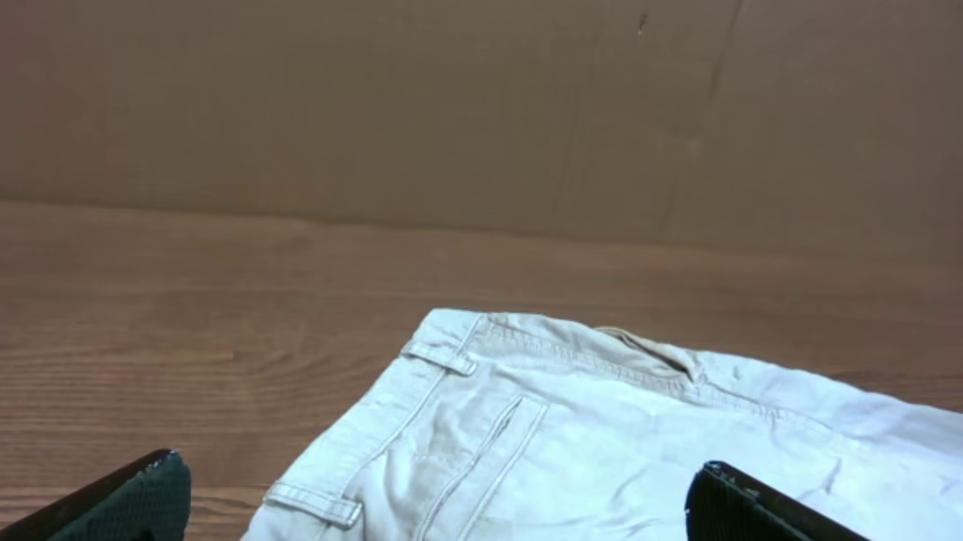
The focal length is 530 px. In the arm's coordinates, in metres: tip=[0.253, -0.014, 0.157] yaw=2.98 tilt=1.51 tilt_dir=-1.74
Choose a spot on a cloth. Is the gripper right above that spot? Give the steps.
Cloth: pixel (497, 473)
Going straight down, the gripper lands: below the image
Gap right in the image: about 0.049 m
Gap up in the image: about 0.138 m
Image right, in the arm's axes = (cos(yaw), sin(yaw)) = (cos(2.98), sin(2.98)) = (-0.987, 0.161)
Image up, in the arm's axes = (-sin(yaw), cos(yaw)) = (-0.161, -0.987)
Move = gap right * image right + gap up * image up = 0.049 * (-0.987, 0.161) + 0.138 * (-0.161, -0.987) = (-0.071, -0.128) m
Goal = tip + move = (0.253, -0.014) + (-0.071, -0.128) = (0.182, -0.142) m
Length of the move = sqrt((-0.071)^2 + (-0.128)^2) = 0.146 m
Lined up (within 0.02 m)? 0.146 >= 0.02, so no
